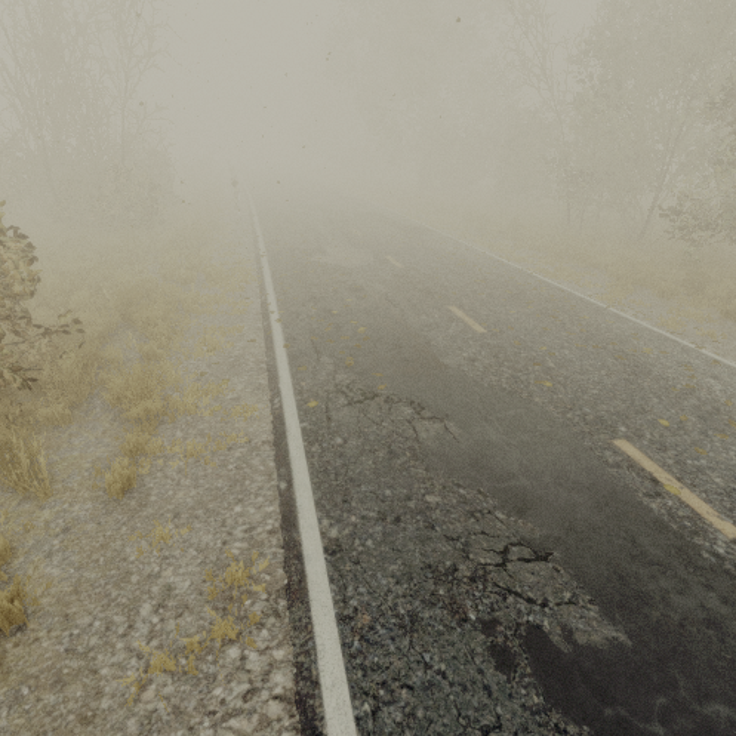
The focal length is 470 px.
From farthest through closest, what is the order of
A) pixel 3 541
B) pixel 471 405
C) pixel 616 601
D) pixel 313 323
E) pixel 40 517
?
pixel 313 323
pixel 471 405
pixel 40 517
pixel 3 541
pixel 616 601

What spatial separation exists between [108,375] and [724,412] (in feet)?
27.8

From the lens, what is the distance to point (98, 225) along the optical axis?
58.5 feet

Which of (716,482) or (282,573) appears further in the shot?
(716,482)

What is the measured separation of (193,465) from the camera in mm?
5299

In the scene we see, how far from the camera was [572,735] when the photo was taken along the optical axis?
2.84 m

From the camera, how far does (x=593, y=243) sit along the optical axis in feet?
55.2

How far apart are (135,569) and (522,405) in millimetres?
4765

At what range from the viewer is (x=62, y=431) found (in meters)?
5.81

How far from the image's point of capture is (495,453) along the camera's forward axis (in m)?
5.29

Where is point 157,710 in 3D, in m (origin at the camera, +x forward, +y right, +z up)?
(3.03, -1.36, -2.21)

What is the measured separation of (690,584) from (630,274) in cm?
1116

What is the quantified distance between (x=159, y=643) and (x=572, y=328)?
8.30 metres

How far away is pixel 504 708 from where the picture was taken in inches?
116

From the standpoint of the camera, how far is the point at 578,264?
14.9 meters

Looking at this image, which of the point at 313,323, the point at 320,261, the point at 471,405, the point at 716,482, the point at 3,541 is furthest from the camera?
the point at 320,261

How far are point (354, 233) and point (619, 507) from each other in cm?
1484

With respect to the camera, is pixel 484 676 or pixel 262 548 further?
pixel 262 548

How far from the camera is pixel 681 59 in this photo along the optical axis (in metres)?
15.9

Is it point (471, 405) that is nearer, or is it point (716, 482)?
point (716, 482)

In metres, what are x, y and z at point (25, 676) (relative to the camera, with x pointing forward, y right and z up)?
(3.17, -2.34, -2.10)
